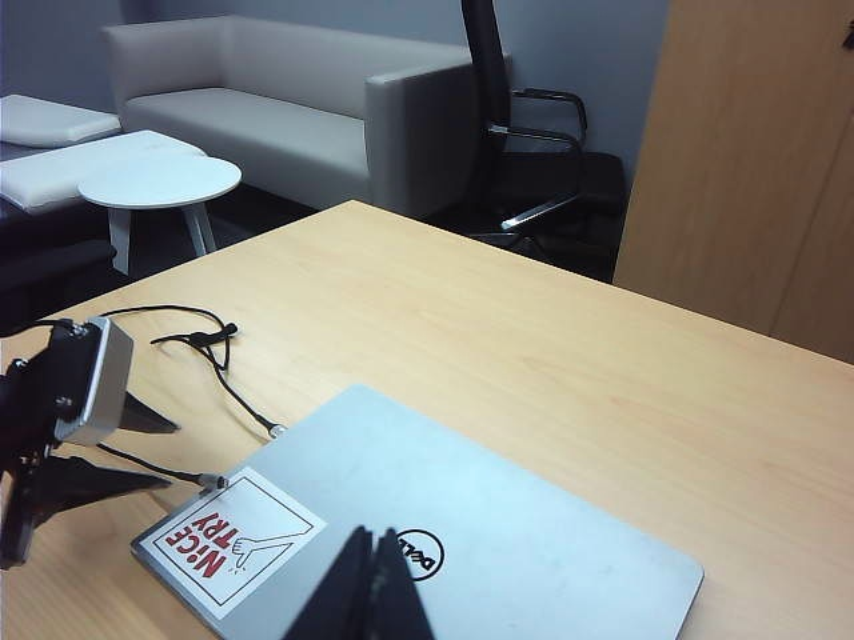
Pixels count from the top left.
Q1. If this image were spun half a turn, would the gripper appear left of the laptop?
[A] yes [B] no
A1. B

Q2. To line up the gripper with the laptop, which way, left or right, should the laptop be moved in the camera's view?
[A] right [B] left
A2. B

